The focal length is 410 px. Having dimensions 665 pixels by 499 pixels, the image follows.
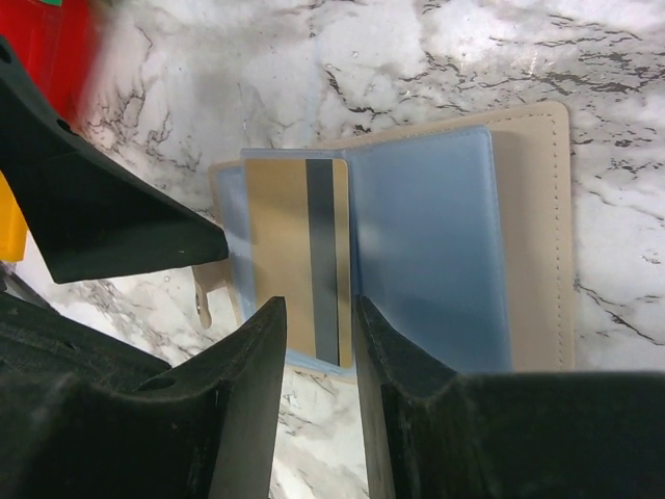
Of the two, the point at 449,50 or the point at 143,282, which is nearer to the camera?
the point at 449,50

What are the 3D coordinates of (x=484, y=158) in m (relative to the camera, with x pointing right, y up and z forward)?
(0.043, 0.027, 0.117)

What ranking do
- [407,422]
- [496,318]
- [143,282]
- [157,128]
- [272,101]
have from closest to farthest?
[407,422] → [496,318] → [272,101] → [157,128] → [143,282]

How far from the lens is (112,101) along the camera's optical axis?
0.248 m

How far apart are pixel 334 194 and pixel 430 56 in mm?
56

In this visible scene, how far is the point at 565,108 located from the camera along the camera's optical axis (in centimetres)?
11.1

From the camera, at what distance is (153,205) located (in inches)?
6.51

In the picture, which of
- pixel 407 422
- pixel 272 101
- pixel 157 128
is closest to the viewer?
pixel 407 422

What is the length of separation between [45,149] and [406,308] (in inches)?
5.82

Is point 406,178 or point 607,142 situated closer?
point 607,142

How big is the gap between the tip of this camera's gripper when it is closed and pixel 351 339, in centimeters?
2.7

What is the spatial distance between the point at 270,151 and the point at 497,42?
9.6cm

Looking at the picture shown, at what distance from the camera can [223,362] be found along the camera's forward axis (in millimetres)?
86

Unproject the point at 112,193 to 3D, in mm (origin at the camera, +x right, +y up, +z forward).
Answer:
(-89, 23, 162)

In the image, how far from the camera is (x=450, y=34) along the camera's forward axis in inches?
4.89

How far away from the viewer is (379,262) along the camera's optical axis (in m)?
0.149

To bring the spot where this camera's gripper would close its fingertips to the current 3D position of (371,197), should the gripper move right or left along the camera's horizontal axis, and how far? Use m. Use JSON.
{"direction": "right", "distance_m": 0.019}

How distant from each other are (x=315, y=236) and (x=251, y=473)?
96 millimetres

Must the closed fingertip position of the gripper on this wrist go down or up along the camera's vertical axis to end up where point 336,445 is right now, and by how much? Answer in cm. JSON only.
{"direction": "down", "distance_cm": 7.7}

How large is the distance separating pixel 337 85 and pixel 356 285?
0.076m

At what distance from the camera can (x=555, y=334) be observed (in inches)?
5.01

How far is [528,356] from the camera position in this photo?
0.439 feet

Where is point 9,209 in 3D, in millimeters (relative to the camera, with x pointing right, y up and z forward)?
(-247, 32, 306)

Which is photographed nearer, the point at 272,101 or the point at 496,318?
the point at 496,318

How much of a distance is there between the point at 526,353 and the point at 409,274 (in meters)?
0.046

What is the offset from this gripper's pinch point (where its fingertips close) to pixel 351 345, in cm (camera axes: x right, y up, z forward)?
(1.3, -1.9, 1.8)

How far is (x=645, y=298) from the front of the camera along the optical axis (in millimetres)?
111
